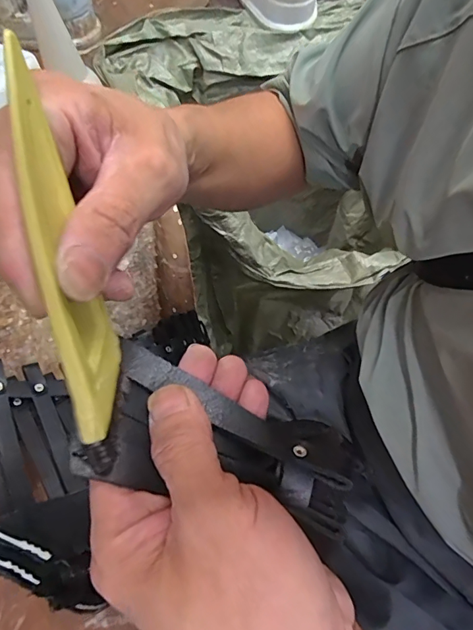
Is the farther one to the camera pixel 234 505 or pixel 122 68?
pixel 122 68

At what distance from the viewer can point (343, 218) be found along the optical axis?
74.5 centimetres

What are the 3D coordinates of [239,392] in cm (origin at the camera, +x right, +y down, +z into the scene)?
(0.1, 3.4, 20.0)

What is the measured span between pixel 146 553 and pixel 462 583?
1.066 ft

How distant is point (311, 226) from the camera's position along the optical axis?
91.6cm

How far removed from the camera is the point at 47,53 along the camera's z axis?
0.423 metres

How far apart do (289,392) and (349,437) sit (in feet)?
0.237

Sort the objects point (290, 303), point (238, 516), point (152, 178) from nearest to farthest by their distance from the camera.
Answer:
point (238, 516) < point (152, 178) < point (290, 303)

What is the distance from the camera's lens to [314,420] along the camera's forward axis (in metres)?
0.451

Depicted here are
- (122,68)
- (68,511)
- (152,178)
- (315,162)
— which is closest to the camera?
(152,178)

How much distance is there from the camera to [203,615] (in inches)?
5.01

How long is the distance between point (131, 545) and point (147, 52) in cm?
57.0

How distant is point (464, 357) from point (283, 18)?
51.1 cm

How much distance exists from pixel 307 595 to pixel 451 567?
0.980ft

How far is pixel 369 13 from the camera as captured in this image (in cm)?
28.8

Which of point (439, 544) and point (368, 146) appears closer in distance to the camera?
point (368, 146)

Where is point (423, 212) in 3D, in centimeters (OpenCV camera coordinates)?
(11.5, -6.4, 27.5)

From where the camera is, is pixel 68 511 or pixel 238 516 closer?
pixel 238 516

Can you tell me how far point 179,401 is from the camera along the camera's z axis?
0.587ft

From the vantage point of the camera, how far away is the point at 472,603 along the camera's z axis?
0.358 metres

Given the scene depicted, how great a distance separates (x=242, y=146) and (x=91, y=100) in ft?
0.483

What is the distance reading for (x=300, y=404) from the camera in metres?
0.454

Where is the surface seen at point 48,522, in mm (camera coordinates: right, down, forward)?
(-112, 122, 265)
